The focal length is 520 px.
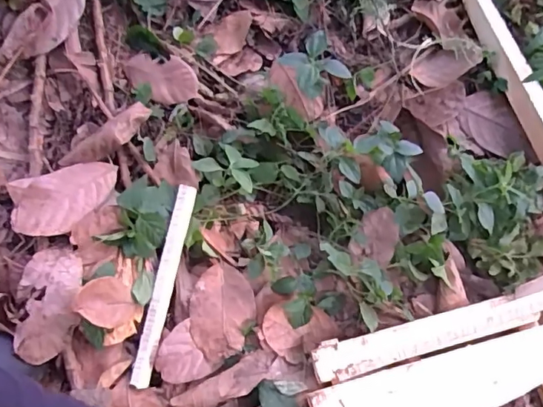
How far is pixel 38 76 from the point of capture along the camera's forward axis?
67.2cm

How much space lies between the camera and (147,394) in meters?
0.58

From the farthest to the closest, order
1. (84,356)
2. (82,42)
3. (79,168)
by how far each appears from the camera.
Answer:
(82,42) → (79,168) → (84,356)

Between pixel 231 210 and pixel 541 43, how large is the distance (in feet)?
1.52

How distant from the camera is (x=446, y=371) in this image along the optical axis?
0.59 metres

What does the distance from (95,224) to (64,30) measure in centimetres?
27.4

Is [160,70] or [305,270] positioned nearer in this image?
[305,270]

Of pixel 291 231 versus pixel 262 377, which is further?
pixel 291 231

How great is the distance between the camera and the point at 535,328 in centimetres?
61.8

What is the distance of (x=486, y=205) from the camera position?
0.61m

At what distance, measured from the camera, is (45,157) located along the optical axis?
643mm

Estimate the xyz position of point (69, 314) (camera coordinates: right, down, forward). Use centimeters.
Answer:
(-21.5, 11.8, 55.3)

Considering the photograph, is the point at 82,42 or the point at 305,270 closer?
the point at 305,270

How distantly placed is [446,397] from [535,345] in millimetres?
128

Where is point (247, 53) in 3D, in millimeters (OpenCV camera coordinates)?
(-34, -210, 726)

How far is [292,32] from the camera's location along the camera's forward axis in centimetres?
73.5

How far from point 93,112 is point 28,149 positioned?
0.09m

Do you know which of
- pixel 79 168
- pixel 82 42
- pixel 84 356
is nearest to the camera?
pixel 84 356

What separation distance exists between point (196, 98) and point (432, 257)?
0.36 metres

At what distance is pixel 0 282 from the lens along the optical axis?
60.0cm

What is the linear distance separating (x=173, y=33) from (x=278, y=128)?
0.675 ft

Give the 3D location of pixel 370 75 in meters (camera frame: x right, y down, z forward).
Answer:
(0.129, -0.168, 0.680)

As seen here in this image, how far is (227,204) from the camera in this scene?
656mm
